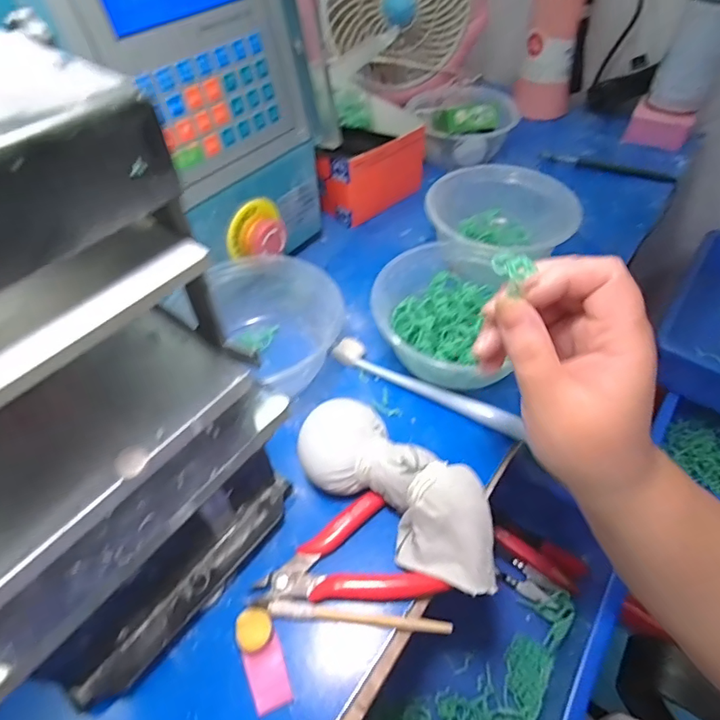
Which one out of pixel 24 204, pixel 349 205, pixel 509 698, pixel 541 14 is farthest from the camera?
pixel 541 14

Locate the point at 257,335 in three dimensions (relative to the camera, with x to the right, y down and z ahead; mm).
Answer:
(-87, -21, 403)

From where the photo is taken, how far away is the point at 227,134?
35.6 centimetres

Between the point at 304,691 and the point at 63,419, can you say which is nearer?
the point at 63,419

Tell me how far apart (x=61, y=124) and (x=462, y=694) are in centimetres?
43.5

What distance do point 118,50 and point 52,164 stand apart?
0.225m

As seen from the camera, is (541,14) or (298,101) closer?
(298,101)

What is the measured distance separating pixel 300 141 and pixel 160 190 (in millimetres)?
305

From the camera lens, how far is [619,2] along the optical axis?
611 mm

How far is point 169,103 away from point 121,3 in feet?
0.182

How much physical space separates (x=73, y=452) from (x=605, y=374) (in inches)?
8.60

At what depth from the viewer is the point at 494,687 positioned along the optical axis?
0.372m

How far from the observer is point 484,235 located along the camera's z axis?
0.464 m

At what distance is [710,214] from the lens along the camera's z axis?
77.5cm

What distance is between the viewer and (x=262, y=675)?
0.259 metres

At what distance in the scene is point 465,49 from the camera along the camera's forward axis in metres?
0.619

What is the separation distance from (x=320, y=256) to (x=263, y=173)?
0.384ft

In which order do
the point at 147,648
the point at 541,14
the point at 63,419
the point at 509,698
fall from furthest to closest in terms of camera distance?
the point at 541,14, the point at 509,698, the point at 147,648, the point at 63,419

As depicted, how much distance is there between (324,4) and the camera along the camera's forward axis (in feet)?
1.824

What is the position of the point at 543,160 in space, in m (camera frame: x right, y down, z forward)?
(0.225, -0.245, 0.584)

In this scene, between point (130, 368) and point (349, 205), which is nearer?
point (130, 368)

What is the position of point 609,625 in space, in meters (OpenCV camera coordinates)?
(0.175, 0.186, 0.334)

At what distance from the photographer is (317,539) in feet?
0.981
